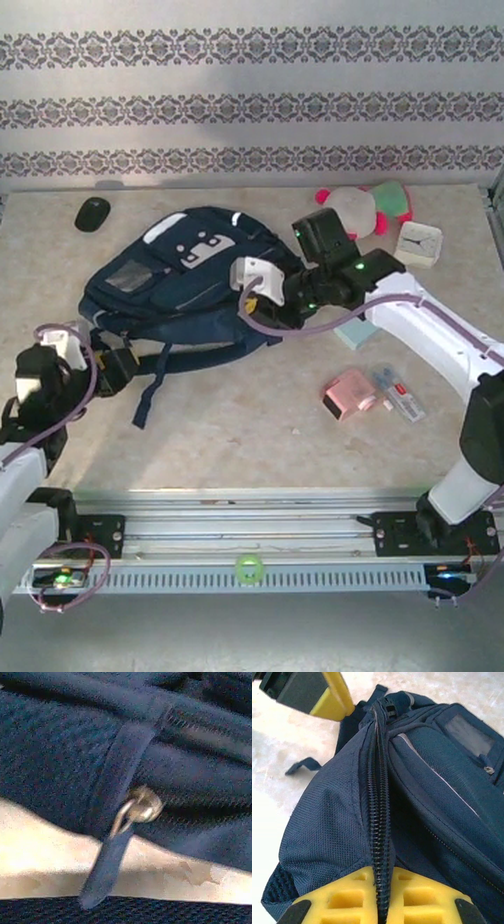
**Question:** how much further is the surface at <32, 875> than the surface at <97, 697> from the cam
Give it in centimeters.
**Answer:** Approximately 8.1 cm

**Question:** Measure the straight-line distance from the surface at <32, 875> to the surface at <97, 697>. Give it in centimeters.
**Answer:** Approximately 12.1 cm

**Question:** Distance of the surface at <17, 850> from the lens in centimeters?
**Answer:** Approximately 20.3 cm

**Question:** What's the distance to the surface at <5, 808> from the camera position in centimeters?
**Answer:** Approximately 21.2 cm

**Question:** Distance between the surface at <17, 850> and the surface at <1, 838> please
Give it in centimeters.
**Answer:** Approximately 1.1 cm

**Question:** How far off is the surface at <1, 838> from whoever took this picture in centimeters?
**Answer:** Approximately 20.1 cm

